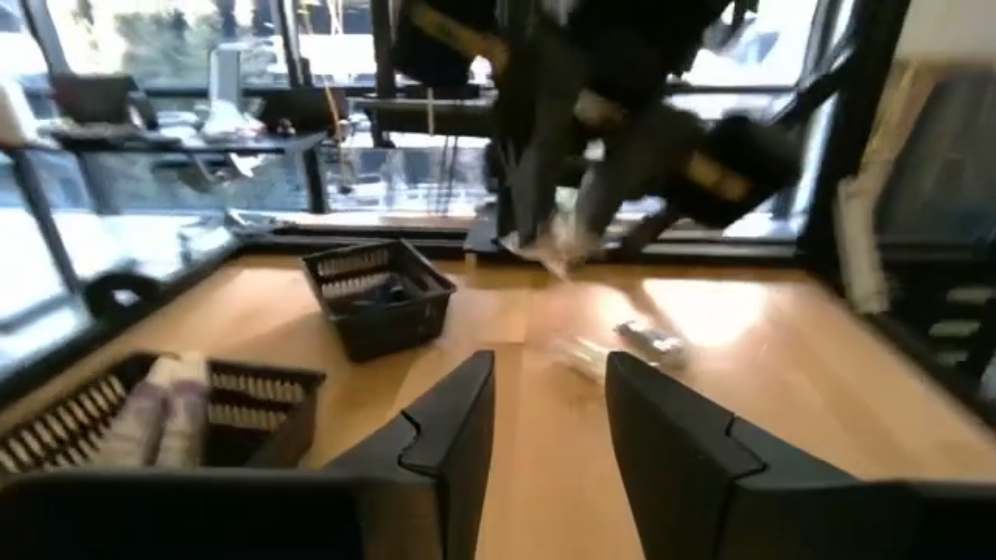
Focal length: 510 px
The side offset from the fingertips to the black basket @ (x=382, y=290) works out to 13.9 centimetres to the left.
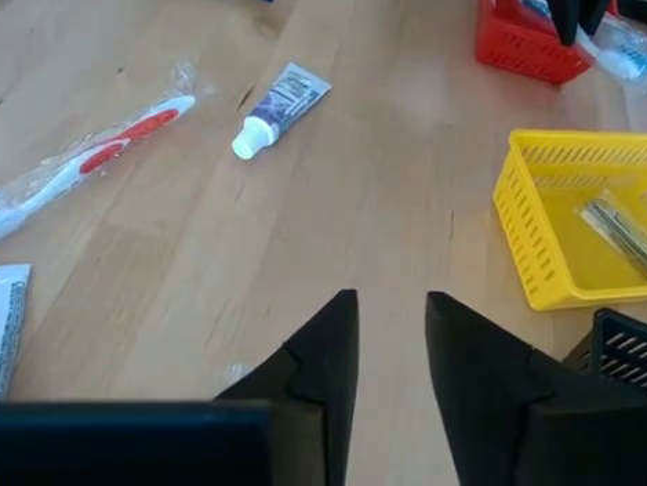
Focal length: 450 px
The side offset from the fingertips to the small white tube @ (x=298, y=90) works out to 5.1 centimetres to the left.
